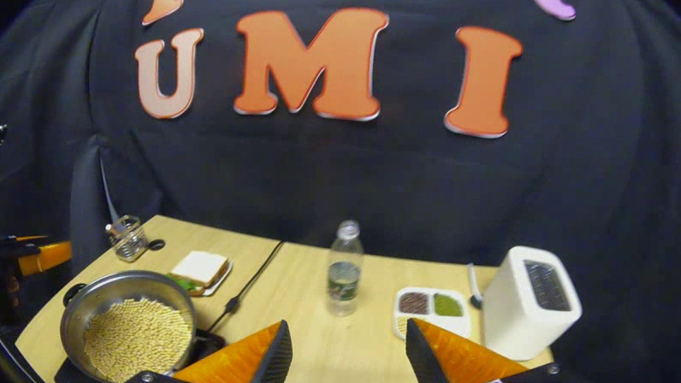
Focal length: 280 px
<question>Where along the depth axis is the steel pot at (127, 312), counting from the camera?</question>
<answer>~35.3 cm.</answer>
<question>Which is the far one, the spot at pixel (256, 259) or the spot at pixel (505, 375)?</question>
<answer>The spot at pixel (256, 259).</answer>
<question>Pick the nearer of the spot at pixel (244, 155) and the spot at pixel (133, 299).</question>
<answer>The spot at pixel (133, 299).</answer>
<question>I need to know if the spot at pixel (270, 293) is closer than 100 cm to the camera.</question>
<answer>Yes.</answer>
